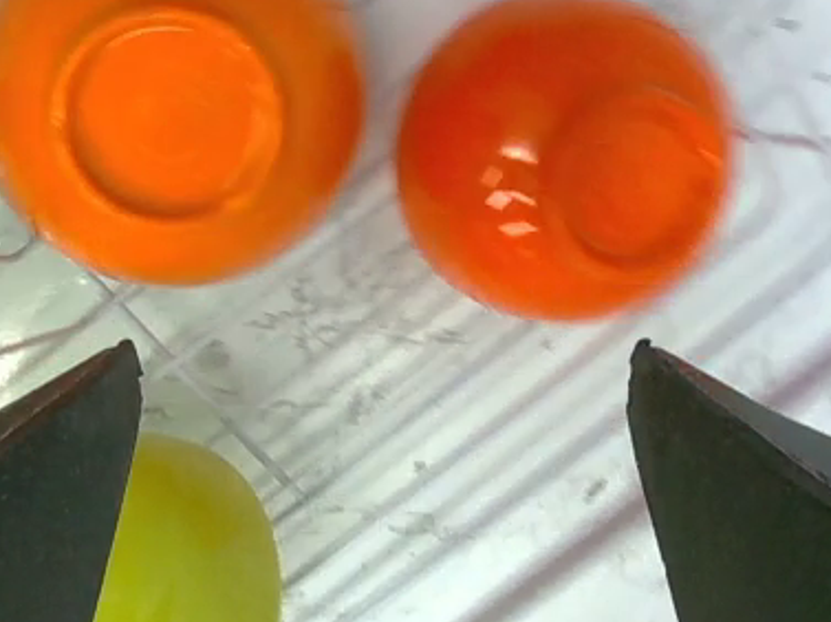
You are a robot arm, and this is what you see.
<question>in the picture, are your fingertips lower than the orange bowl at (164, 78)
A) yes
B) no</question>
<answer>A</answer>
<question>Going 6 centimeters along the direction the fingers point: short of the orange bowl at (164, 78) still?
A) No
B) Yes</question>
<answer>B</answer>
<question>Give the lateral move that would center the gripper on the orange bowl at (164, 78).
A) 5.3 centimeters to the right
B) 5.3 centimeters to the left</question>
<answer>B</answer>
